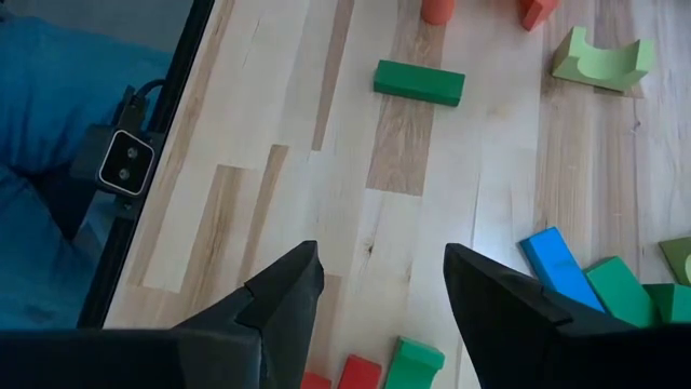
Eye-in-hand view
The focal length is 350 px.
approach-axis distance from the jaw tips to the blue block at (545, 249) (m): 0.125
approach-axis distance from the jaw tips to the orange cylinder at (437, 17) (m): 0.258
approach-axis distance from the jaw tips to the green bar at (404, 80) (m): 0.216
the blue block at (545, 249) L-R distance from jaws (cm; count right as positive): 13.0
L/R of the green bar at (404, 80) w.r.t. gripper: right
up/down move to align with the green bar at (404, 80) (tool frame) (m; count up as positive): 0.044
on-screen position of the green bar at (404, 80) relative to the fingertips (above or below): above
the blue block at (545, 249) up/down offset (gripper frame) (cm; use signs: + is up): -6.7
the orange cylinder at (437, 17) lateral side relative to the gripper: right
